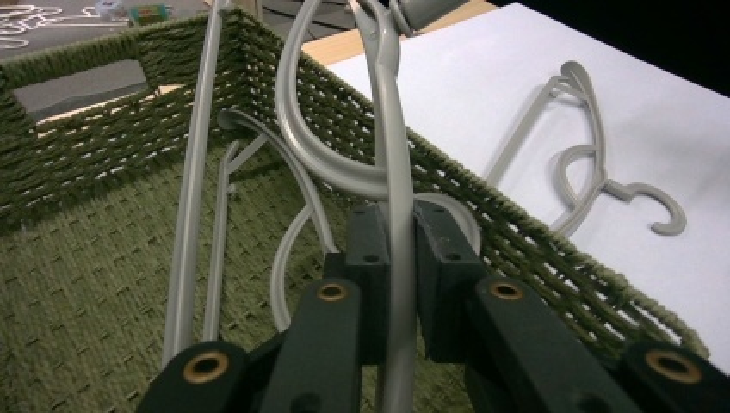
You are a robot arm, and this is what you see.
From this vantage point, how far off is the surface at (90, 129)? Answer in a sentence. Its depth is about 28.9 cm.
Any basket in view? Write 1 for yes and 0 for no. 1
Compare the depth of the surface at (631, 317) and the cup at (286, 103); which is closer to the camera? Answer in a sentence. I don't see the cup anywhere in the frame.
Please determine how far apart the surface at (345, 147) and the surface at (582, 376) are. Tell me briefly. About 25.0 cm apart.
